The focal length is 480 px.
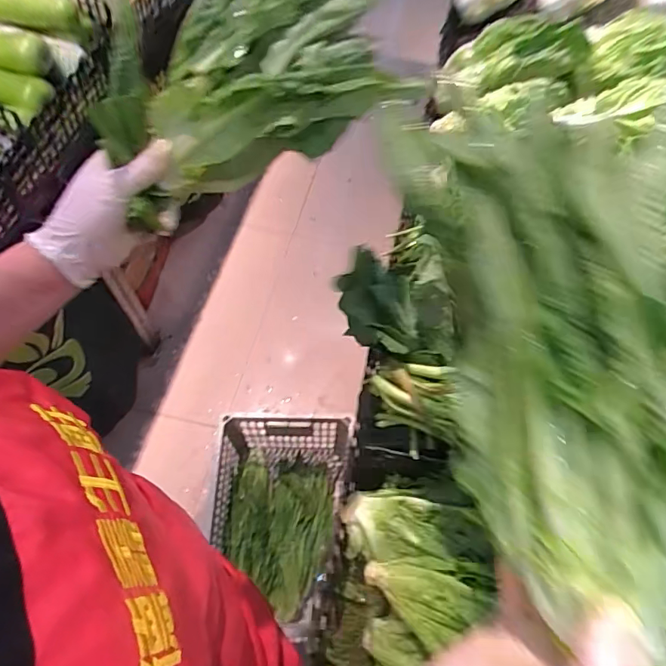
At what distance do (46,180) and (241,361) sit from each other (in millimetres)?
793

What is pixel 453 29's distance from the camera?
1.263 metres

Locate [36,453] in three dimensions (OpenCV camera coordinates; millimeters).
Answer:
(-160, 65, 261)

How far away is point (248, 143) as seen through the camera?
0.392 m

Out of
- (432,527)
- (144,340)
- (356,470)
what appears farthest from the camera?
(144,340)

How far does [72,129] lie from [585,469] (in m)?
0.968

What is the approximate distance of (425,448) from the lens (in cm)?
60.7

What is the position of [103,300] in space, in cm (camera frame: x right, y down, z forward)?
(-54.5, -7.6, 114.9)

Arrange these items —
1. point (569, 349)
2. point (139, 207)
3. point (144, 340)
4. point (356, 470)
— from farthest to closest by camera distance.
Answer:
point (144, 340)
point (356, 470)
point (139, 207)
point (569, 349)

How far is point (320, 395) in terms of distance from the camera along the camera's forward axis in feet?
4.806

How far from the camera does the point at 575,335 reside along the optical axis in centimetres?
24.9

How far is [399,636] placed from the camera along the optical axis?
1.648 ft

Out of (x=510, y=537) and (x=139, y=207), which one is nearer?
(x=510, y=537)

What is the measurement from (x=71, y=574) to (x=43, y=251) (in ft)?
0.842

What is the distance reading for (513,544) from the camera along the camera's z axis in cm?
26.5

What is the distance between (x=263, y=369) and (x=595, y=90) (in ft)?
3.631

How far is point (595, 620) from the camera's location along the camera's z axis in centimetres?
23.6

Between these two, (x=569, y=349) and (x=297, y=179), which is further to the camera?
(x=297, y=179)

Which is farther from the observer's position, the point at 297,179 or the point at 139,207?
the point at 297,179

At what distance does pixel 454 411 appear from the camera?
506 millimetres

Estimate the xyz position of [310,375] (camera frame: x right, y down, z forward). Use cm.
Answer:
(-6.9, 13.5, 150.4)

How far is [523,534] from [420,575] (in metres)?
0.289

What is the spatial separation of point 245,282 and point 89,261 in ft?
4.173
